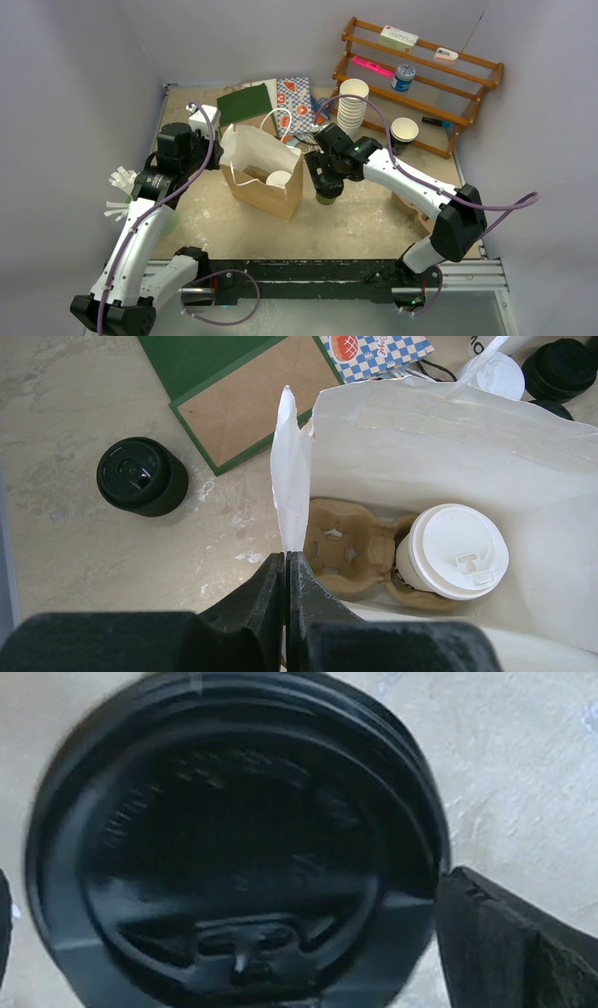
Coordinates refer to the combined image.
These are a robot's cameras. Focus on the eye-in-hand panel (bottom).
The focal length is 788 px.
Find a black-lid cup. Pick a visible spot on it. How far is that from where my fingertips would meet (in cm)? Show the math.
Where the fingertips would meet: at (223, 882), depth ~ 15.0 cm
Black-lid cup: at (237, 830), depth ~ 13.9 cm
Ahead = object depth - fingertip depth = 13.9 - 15.0 = -1.1 cm
Right of the fingertips ~ 0.3 cm
Down from the fingertips ~ -1.0 cm
Total distance = sqrt(ahead**2 + right**2 + down**2) = sqrt((-1.1)**2 + 0.3**2 + (-1.0)**2) = 1.5 cm
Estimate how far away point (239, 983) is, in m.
0.15
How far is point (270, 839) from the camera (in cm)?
13.9
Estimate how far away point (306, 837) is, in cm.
13.8
